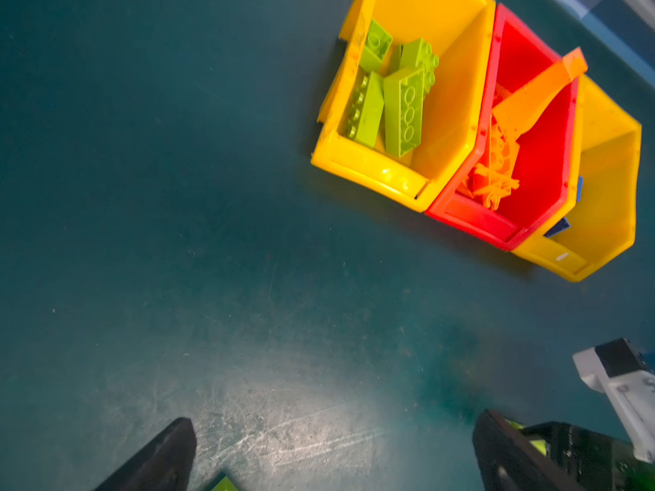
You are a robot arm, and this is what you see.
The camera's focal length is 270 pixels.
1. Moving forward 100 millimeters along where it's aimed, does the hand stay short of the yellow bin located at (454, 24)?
Yep
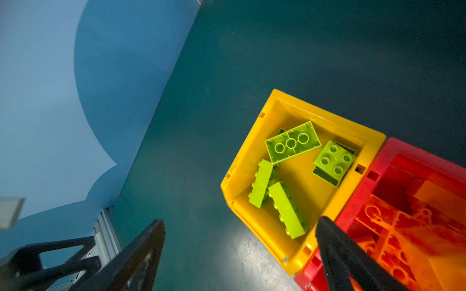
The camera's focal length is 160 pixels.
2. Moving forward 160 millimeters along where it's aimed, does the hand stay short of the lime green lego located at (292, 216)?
Nope
